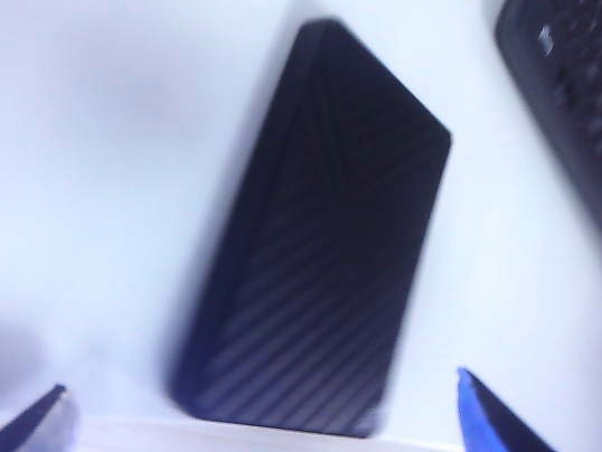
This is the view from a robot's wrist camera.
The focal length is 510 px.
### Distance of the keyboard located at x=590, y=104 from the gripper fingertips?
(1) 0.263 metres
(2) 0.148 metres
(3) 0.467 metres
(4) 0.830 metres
(1)

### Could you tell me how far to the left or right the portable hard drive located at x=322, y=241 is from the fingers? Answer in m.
right by 0.011 metres

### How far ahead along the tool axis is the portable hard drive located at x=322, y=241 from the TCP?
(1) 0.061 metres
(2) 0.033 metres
(1)

